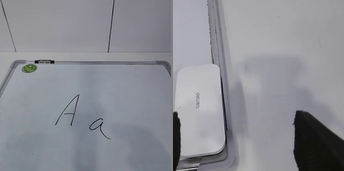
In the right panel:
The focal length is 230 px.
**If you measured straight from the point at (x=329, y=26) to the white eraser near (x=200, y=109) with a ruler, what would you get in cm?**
Roughly 28.8cm

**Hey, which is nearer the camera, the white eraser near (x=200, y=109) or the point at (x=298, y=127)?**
The point at (x=298, y=127)

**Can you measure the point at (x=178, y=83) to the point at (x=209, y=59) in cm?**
Roughly 8.2cm

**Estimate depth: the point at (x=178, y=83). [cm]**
Roughly 30.7cm

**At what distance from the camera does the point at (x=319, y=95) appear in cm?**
Roughly 35.4cm

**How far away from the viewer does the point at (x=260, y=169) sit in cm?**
Roughly 29.1cm

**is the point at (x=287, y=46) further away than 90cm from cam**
No

